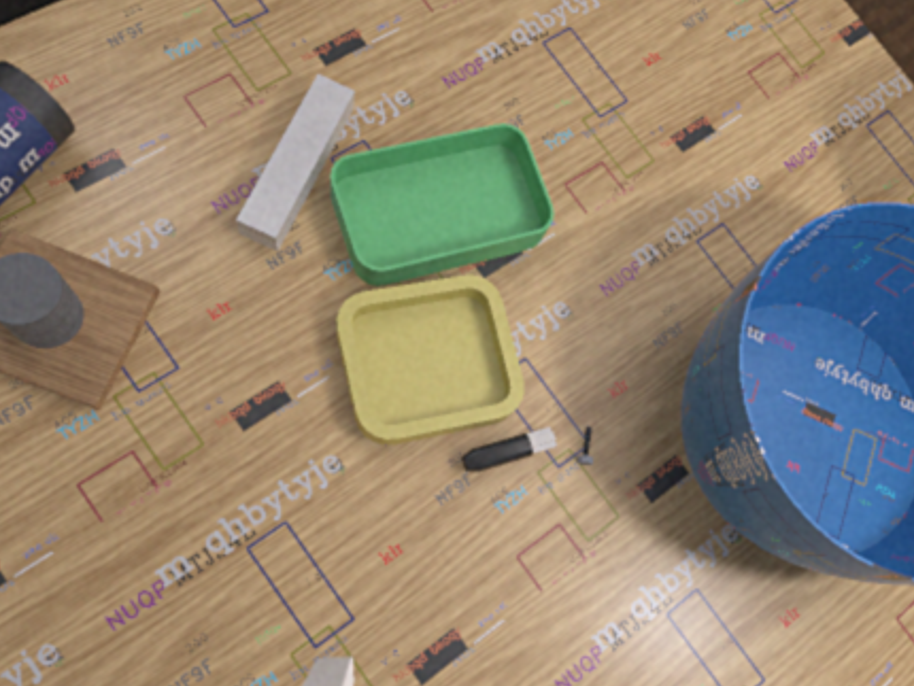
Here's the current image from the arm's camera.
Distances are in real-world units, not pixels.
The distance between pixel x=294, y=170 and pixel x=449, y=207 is 95 millimeters.
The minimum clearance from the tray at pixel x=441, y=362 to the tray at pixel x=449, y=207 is 8 millimeters.
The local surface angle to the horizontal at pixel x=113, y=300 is 0 degrees.
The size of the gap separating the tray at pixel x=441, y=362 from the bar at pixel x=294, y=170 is 53 millimeters.
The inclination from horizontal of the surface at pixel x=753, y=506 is 85 degrees.
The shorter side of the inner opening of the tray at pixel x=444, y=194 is 71 millimeters.
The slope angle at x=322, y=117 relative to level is 1 degree.
